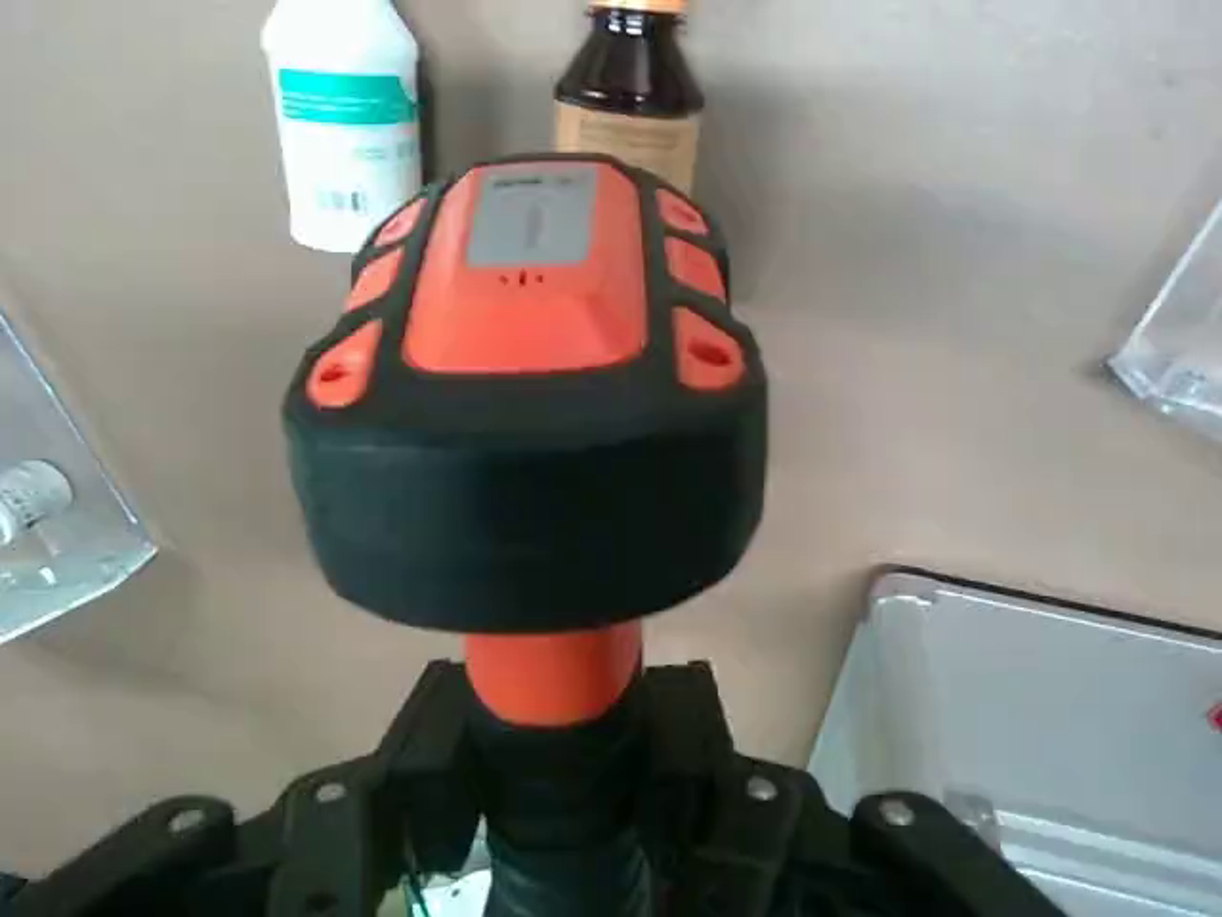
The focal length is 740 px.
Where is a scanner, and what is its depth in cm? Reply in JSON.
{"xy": [527, 392], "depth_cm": 7.8}
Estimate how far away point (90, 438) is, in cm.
37.3
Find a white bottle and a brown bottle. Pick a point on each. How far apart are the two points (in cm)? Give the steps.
White bottle: pixel (346, 113), depth ~ 22.2 cm
Brown bottle: pixel (629, 106), depth ~ 20.5 cm
Offset in the image plane ~ 8.5 cm
Depth offset = 22.2 - 20.5 = 1.7 cm
Straight-line distance = sqrt(offset in the image plane**2 + depth offset**2) = sqrt(8.5**2 + 1.7**2) = 8.7 cm
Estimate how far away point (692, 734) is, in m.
0.116
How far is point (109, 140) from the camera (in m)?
0.287
